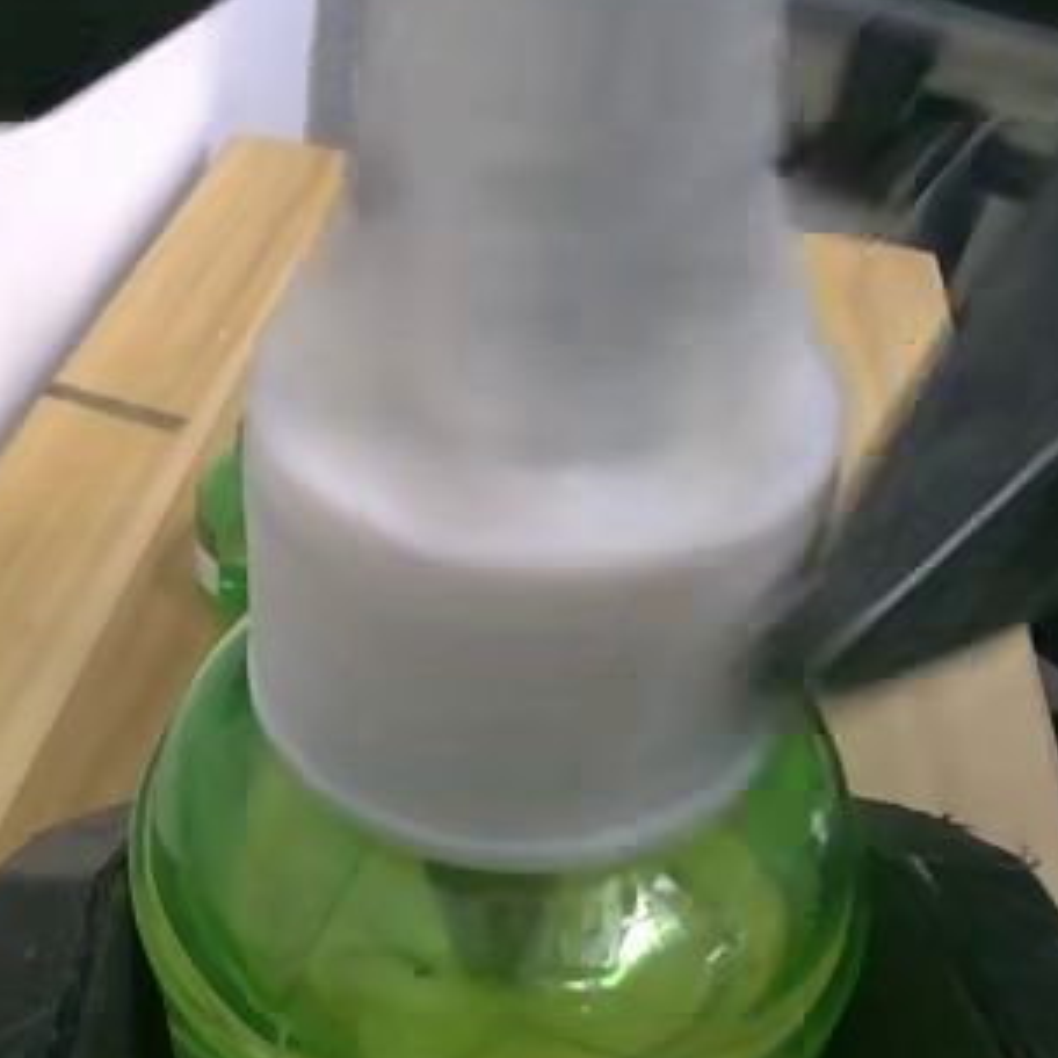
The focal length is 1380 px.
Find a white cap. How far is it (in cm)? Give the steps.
Location: (548, 401)
Endpoints: (255, 384), (833, 384)
Size in the image = 833 - 255 = 578 px
Real size: about 2.4 cm
Distance = focal length * real size / size in the image = 1380 * 2.4 / 578 = 5.7 cm
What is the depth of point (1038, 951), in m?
0.068
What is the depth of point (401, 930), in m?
0.064
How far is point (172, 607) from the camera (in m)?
0.349
